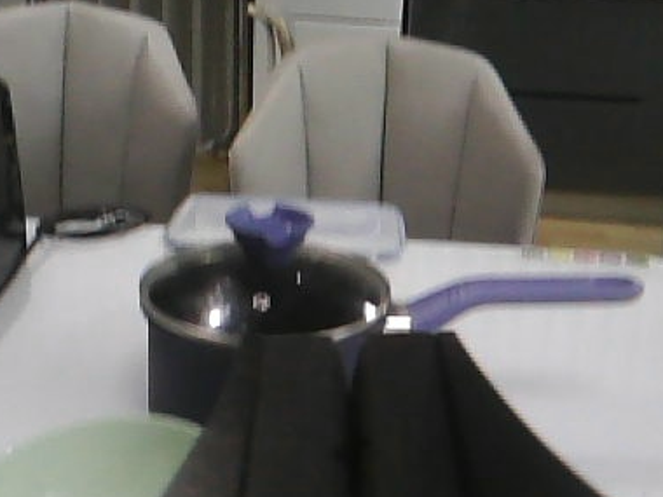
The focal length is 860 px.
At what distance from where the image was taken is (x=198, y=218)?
748 mm

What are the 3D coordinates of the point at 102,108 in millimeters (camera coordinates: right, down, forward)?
(-420, -255, 1558)

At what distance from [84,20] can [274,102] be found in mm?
494

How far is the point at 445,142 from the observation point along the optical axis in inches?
53.32

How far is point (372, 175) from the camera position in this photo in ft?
4.57

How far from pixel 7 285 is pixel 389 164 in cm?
74.4

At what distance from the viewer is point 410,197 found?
4.550 feet

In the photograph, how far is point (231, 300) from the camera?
0.57 m

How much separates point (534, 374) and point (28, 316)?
423 millimetres

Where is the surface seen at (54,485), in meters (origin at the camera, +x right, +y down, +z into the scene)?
(-0.152, 0.129, 0.492)

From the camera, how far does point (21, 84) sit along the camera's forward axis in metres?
1.54

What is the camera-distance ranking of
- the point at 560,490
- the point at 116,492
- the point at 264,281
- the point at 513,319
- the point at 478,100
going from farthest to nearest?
the point at 478,100 → the point at 513,319 → the point at 264,281 → the point at 116,492 → the point at 560,490

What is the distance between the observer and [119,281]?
81.8cm

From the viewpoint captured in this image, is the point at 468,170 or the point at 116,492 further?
the point at 468,170

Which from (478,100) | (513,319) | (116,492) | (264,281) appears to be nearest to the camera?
(116,492)

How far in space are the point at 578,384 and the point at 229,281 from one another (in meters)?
0.29

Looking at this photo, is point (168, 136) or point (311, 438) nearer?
point (311, 438)

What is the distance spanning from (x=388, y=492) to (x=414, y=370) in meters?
0.02

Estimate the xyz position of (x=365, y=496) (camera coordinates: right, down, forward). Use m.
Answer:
(0.003, 0.025, 0.089)

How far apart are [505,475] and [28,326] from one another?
691 mm

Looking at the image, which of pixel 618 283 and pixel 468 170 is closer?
pixel 618 283

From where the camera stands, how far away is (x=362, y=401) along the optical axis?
4.10 inches

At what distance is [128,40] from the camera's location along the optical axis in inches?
60.70
